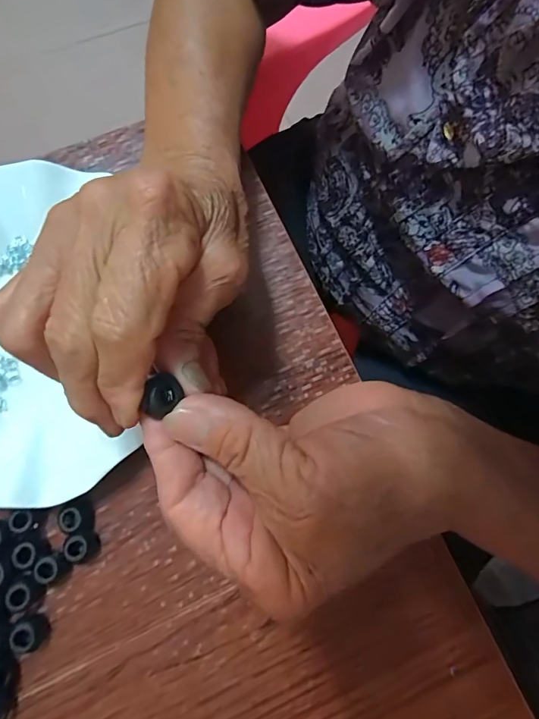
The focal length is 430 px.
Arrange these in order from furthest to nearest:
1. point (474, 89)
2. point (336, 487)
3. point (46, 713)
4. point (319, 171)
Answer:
point (319, 171) → point (46, 713) → point (474, 89) → point (336, 487)

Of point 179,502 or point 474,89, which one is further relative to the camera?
point 474,89

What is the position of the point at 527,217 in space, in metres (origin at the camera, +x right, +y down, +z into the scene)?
(0.132, -0.076, 0.218)

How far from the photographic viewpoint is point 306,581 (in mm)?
140

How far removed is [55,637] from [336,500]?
18.5cm

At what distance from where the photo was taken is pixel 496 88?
184 mm

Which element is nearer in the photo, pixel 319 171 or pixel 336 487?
pixel 336 487

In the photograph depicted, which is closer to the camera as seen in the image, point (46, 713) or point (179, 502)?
point (179, 502)

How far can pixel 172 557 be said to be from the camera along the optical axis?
0.24 m

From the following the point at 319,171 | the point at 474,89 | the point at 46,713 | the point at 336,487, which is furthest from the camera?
the point at 319,171

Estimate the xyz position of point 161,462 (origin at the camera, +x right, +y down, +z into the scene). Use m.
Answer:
(-0.039, 0.034, 0.158)

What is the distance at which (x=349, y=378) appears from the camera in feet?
0.85

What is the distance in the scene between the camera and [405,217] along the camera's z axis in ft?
0.85

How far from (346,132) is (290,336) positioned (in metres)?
0.17

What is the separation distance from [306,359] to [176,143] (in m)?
0.14

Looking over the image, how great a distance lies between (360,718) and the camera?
238mm

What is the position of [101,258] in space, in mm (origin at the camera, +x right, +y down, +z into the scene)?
(-54, -34, 130)

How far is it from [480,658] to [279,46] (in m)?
0.43

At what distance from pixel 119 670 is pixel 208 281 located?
0.664 ft

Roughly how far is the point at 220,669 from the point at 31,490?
0.13 meters

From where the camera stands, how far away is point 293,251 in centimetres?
26.8

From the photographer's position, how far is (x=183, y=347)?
0.522 feet

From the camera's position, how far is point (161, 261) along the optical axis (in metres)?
0.13
